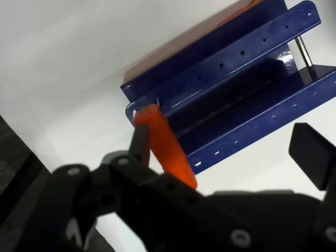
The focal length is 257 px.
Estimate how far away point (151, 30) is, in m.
0.29
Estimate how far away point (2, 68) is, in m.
0.29
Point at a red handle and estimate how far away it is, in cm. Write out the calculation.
Pixel: (167, 147)
Edges: (155, 156), (178, 143)
Apparent span = √((178 - 155)² + (156 - 143)²) = 26 px
Real span ≈ 1.8 cm
Depth = focal length × real span / apparent span = 257 × 1.8 / 26 = 17.8 cm
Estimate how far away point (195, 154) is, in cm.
27.5
